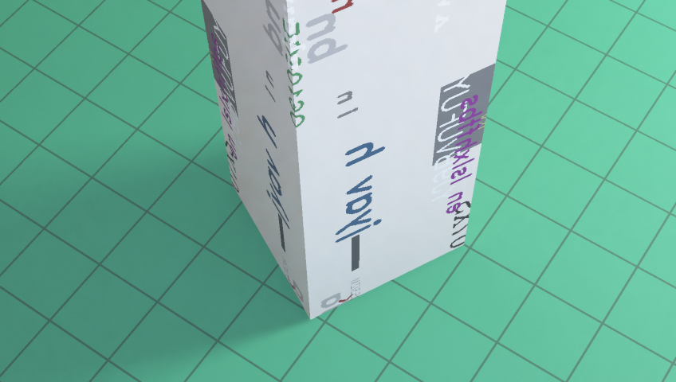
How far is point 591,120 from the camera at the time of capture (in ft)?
1.542

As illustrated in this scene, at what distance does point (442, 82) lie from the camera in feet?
1.101

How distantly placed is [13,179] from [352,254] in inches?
5.98

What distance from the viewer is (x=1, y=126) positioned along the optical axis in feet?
1.547

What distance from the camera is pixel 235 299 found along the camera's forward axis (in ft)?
1.405

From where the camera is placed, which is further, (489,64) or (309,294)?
(309,294)

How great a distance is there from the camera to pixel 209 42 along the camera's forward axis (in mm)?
376

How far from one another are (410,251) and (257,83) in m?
0.111

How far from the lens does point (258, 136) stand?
1.206ft

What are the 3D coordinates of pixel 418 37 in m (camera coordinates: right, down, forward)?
(0.022, -0.042, 0.311)

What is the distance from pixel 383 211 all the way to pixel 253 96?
0.211ft

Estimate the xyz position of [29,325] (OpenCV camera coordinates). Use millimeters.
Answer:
(-116, 50, 424)

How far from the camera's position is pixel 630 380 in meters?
0.410

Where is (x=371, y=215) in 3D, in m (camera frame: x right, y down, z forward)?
(0.011, 0.008, 0.381)

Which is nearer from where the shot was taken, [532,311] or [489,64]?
[489,64]

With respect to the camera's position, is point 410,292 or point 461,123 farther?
point 410,292

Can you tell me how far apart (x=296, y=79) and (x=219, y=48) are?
7.4cm

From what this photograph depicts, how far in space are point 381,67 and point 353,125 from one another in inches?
0.94

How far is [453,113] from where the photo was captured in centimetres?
35.3

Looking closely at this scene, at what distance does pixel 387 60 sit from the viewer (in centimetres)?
31.2

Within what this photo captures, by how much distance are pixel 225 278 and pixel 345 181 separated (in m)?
0.099
